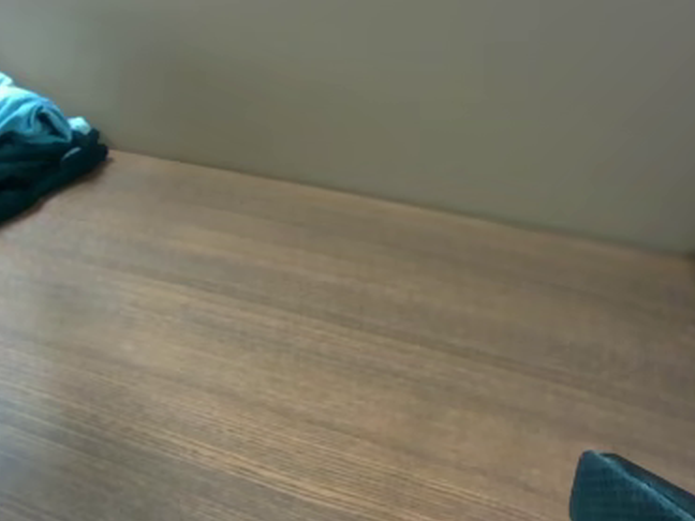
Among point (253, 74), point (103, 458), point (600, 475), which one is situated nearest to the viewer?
point (600, 475)

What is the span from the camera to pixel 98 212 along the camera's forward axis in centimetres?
55.5

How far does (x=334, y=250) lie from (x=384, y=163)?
13.3cm

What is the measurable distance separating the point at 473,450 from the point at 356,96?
367mm

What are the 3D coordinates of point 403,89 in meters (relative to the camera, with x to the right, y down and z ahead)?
(0.052, -0.162, 0.581)

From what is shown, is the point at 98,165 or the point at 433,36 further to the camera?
the point at 98,165

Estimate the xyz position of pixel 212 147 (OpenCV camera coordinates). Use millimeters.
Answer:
(-150, -125, 662)

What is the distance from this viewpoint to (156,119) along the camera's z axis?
26.02 inches

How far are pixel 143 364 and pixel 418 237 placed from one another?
292 millimetres

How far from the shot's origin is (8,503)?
0.925 feet

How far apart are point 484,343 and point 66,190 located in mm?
427

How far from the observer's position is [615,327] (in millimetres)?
483

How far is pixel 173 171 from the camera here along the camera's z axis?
0.66 metres

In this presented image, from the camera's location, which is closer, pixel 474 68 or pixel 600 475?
pixel 600 475

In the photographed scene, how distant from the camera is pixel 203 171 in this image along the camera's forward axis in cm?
66.6

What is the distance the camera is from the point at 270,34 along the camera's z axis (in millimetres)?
583

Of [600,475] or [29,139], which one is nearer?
[600,475]

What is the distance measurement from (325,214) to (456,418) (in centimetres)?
28.1

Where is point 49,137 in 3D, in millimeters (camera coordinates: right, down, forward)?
(-301, -124, 586)

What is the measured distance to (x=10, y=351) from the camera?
0.38m

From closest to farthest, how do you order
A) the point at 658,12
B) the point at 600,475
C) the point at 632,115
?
the point at 600,475
the point at 658,12
the point at 632,115

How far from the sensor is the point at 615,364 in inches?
17.40

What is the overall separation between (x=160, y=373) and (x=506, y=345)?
0.791 ft
